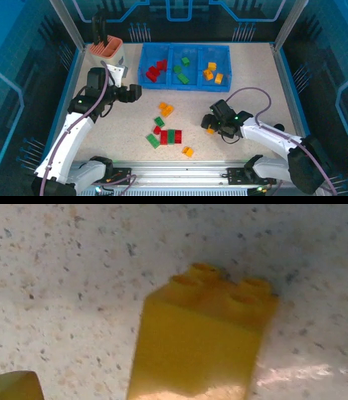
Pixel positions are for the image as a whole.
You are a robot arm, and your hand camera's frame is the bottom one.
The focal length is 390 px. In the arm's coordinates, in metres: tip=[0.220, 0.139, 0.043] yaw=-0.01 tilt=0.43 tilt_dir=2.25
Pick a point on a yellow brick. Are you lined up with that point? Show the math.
Yellow brick: at (200, 378)
Going straight down, the gripper lands at: (228, 383)
Gap right in the image ≈ -0.008 m
Gap up in the image ≈ 0.000 m
Image right, in the arm's axes = (cos(yaw), sin(yaw)) = (cos(-0.01), sin(-0.01)) = (1.000, -0.010)
Image up, in the arm's axes = (-sin(yaw), cos(yaw)) = (0.010, 1.000)
Move = gap right * image right + gap up * image up = -0.008 * (1.000, -0.010) + 0.000 * (0.010, 1.000) = (-0.008, 0.000) m
Target = tip + move = (0.220, 0.139) + (-0.008, 0.000) = (0.212, 0.139) m
Distance to move = sqrt((-0.008)^2 + 0.000^2) = 0.008 m
Lined up (within 0.02 m)? 0.008 < 0.02, so yes
